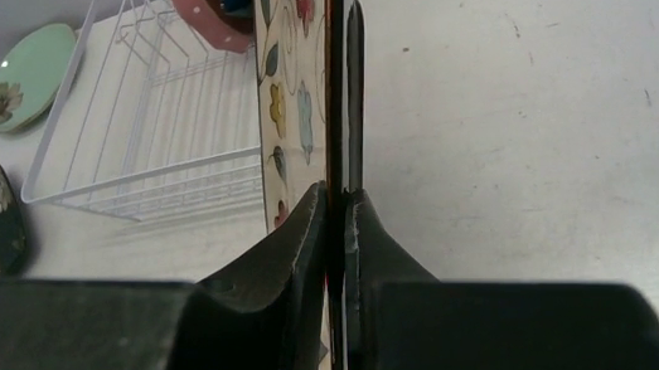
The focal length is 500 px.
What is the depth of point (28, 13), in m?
0.781
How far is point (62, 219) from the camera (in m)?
0.616
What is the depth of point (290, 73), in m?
0.191
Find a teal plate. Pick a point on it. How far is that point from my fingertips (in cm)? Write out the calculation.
Where the fingertips would meet: at (338, 199), depth ~ 14.9 cm
Teal plate: at (22, 89), depth ~ 77.5 cm
Ahead = object depth - fingertip depth = 77.5 - 14.9 = 62.6 cm
Right of the fingertips ~ -53.0 cm
Down from the fingertips ~ -10.3 cm
Straight-line distance = sqrt(ahead**2 + right**2 + down**2) = sqrt(62.6**2 + (-53.0)**2 + (-10.3)**2) = 82.7 cm
